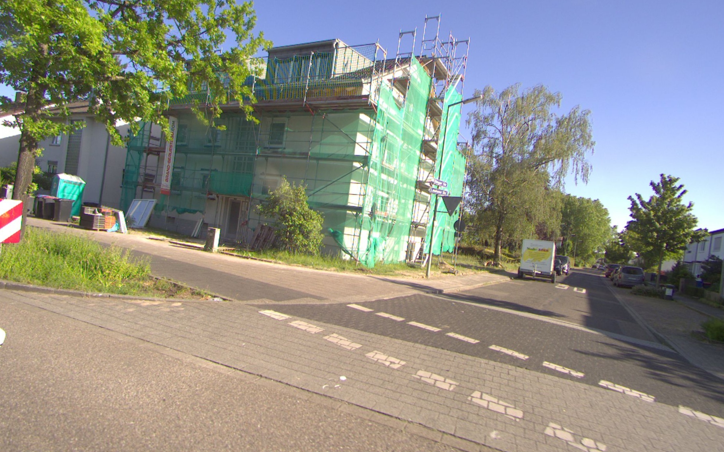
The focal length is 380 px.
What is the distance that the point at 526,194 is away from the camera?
1264 inches

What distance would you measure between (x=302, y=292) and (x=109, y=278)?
358 cm

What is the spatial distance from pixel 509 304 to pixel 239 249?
11240 mm

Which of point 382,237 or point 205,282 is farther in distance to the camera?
point 382,237

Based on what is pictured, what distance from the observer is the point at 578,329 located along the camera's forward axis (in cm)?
817

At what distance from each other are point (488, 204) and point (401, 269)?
21990 mm

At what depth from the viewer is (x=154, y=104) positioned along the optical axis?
932 centimetres

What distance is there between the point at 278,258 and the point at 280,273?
11.4 feet

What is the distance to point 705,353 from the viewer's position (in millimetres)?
7724

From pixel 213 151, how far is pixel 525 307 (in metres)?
16.1

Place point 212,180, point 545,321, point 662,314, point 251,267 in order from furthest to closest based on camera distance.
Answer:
point 212,180
point 662,314
point 251,267
point 545,321

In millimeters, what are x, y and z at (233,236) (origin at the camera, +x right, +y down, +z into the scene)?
(-6802, 546, 20279)

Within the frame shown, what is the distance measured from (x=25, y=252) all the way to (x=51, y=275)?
0.67 m

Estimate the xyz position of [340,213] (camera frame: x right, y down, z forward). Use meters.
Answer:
(-0.95, -0.55, 16.64)

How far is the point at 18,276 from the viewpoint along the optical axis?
19.8ft

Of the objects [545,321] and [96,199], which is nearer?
[545,321]

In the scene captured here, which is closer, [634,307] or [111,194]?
[634,307]

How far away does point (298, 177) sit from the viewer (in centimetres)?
1800

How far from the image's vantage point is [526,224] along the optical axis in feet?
106

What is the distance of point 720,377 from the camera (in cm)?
586

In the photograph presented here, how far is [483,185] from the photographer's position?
1266 inches

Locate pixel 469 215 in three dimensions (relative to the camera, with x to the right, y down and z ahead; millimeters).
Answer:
(9686, -892, 34656)

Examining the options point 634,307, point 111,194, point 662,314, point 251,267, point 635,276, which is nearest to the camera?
point 251,267
